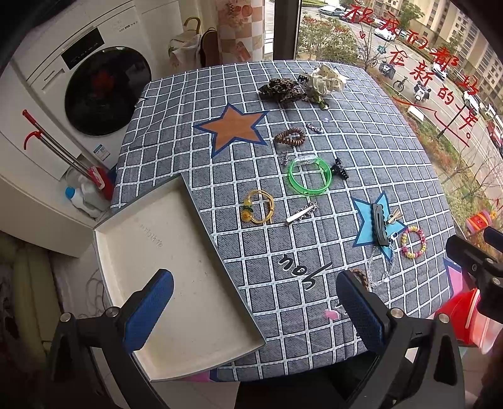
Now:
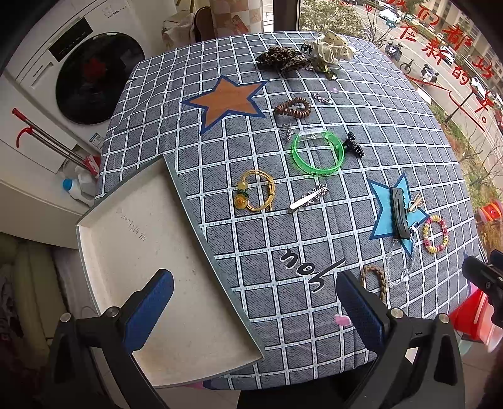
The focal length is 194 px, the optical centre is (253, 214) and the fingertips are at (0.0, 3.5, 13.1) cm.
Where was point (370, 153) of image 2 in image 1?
[354, 175]
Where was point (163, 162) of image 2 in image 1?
[180, 179]
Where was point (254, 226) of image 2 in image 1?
[257, 235]
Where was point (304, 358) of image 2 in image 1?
[300, 348]
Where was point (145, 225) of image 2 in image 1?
[161, 233]
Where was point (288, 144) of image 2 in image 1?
[285, 169]
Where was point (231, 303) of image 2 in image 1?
[241, 299]
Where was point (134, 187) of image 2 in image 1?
[152, 200]
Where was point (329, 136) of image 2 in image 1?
[319, 162]
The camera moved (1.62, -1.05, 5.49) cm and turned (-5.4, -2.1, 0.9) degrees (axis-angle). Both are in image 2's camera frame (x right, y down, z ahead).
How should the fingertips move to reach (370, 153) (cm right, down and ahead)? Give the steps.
Same point in image 1: (354, 175)
Lens distortion: too large to triangulate
Depth by eye ≈ 26.0 cm
Right of the camera ≈ 18.8 cm
Down from the camera ≈ -9.9 cm
From the fingertips = (right, down, depth) - fingertips = (18.8, -9.9, 26.0) - (0.0, 3.5, 13.1) = (18.8, -13.4, 12.9) cm
Would the fingertips close on that exact spot? no
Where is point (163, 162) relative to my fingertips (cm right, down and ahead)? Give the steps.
Same point in image 1: (180, 179)
Lens distortion: too large to triangulate
Depth by eye ≈ 25.3 cm
Right of the camera ≈ -13.1 cm
Down from the camera ≈ -7.6 cm
From the fingertips = (right, down, depth) - fingertips = (-13.1, -7.6, 25.3) - (0.0, 3.5, 13.1) = (-13.1, -11.1, 12.2) cm
Would the fingertips close on that exact spot? no
